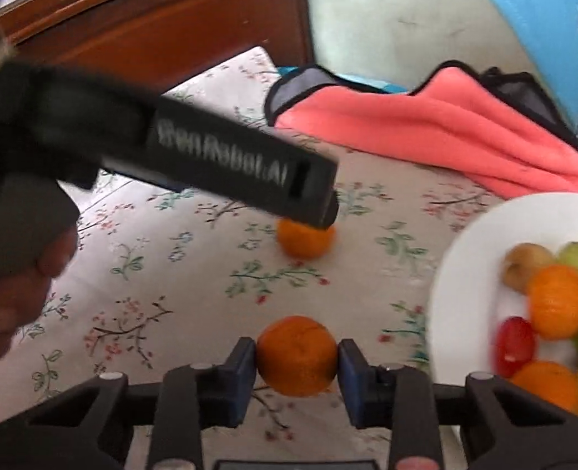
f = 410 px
the point at (503, 10) vs the point at (343, 443) nearer: point at (343, 443)
which nearer the point at (554, 165) or the point at (188, 376): point at (188, 376)
further back: the point at (62, 29) or the point at (152, 62): point at (152, 62)
the point at (343, 443) ↔ the point at (554, 165) distance (cm): 22.4
camera-to-point at (511, 400) distance (cm): 7.3
the point at (152, 62) to the point at (503, 10) dist (cm): 31.2
